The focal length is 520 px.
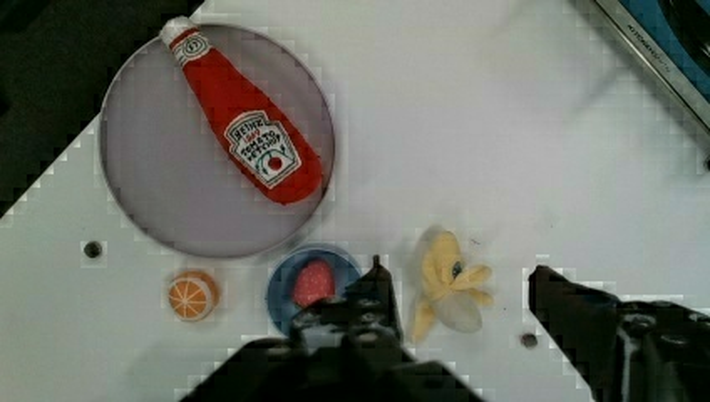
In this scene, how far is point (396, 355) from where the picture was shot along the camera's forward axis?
102 millimetres

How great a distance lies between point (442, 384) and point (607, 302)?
0.242ft

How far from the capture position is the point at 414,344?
0.562 meters

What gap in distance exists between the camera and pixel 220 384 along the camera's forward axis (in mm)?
91

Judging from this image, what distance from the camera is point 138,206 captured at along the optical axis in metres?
0.553

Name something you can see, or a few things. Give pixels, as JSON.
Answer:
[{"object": "table", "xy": [518, 151]}, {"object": "banana", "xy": [449, 283]}]

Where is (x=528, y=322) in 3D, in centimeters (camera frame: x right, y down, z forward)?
(17.9, 13.7, 56.0)

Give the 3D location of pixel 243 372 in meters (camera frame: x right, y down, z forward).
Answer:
(-0.022, 0.032, 0.095)

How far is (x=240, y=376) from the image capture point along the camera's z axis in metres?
0.094

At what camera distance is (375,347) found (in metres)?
0.105

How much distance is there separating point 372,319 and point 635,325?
62 millimetres

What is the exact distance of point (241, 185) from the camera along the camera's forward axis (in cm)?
56.0

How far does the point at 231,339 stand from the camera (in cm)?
56.8
